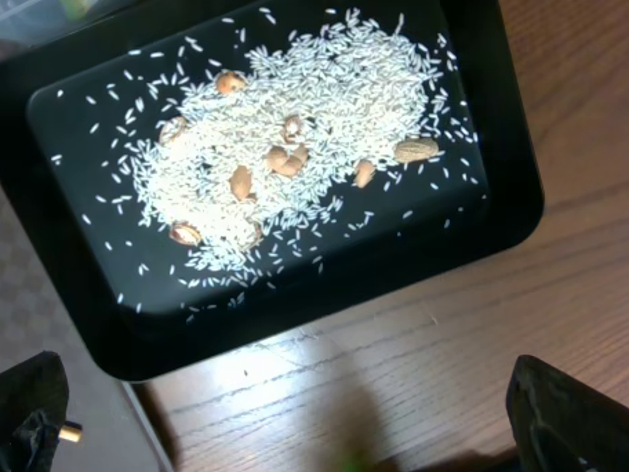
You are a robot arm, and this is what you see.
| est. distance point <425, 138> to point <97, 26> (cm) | 19.2 |
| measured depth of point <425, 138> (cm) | 27.9 |
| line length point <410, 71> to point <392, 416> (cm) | 23.7 |
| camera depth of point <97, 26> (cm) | 21.0 |
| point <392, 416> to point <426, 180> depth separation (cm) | 4.4 |
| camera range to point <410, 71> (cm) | 26.8 |
